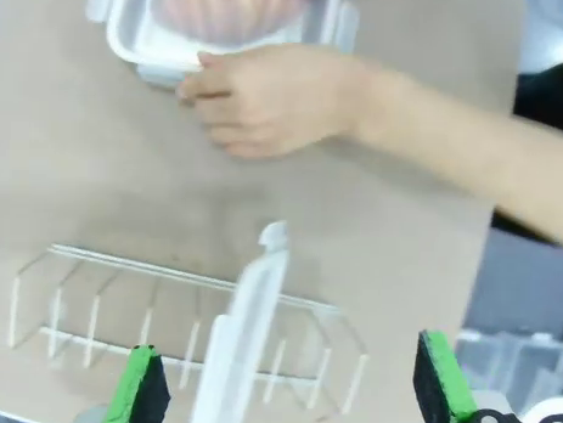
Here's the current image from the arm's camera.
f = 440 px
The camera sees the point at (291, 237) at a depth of 43.8 cm.
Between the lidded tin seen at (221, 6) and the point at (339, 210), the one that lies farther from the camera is the point at (339, 210).
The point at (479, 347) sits 138.7 cm from the camera.
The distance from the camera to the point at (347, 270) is 45.2 cm.
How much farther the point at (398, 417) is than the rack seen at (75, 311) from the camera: 7.5 cm.
